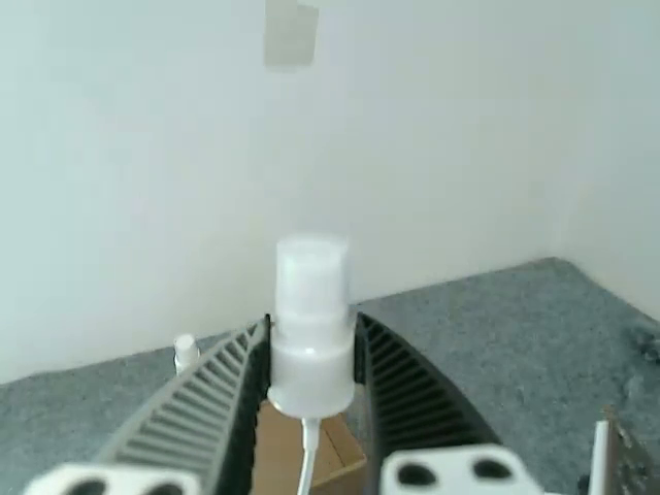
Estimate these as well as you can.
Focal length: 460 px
<question>how far is it pixel (130,266) to the box at (340,454)</question>
<answer>31 cm</answer>
<question>Now find how far pixel (281,40) is from pixel (343,114).</question>
<answer>11 cm</answer>
<question>Give the depth of the box at (340,454) relative to the camera.</question>
<answer>47 cm</answer>
<question>the depth at pixel (324,327)?</question>
<answer>12 cm</answer>
<question>how far away is pixel (255,305) from the camera in this shot</question>
<answer>64 cm</answer>
